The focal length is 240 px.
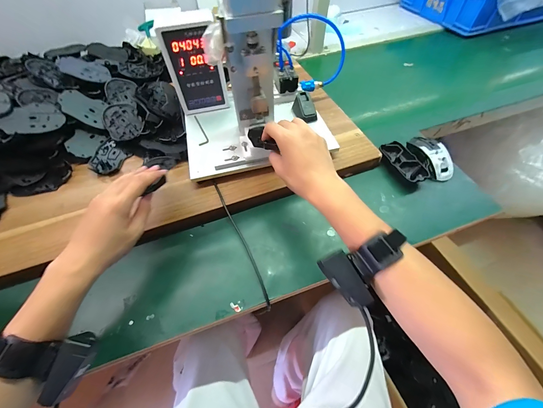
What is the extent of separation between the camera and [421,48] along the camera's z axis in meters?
0.994

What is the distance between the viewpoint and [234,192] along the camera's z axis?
0.473 metres

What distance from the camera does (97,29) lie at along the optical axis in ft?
3.425

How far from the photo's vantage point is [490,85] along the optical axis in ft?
2.794

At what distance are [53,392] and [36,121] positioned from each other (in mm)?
503

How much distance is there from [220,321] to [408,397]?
0.656 meters

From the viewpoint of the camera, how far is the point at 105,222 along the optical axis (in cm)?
30.8

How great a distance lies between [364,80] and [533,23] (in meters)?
0.621

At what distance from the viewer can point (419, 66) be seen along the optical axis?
3.318 feet

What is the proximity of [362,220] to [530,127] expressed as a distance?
920mm

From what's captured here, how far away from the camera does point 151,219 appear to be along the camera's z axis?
45.0 cm

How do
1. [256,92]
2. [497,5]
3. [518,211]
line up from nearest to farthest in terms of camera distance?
[256,92] < [497,5] < [518,211]

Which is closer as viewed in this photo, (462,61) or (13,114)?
(13,114)

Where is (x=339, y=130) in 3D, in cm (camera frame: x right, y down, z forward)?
(16.0, -17.1, 56.9)

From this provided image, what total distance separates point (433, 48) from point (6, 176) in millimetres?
1389

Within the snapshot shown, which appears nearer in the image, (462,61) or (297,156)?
(297,156)

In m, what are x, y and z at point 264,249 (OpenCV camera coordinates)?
(-0.013, 0.084, 0.445)

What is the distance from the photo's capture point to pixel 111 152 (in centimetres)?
53.7

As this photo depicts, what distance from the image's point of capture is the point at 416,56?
1.011 metres

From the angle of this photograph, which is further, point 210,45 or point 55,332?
point 210,45

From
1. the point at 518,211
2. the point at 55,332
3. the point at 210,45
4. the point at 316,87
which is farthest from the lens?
the point at 518,211

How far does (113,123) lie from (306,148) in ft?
1.571

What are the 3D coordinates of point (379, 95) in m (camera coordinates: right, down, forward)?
(0.491, -0.493, 1.107)
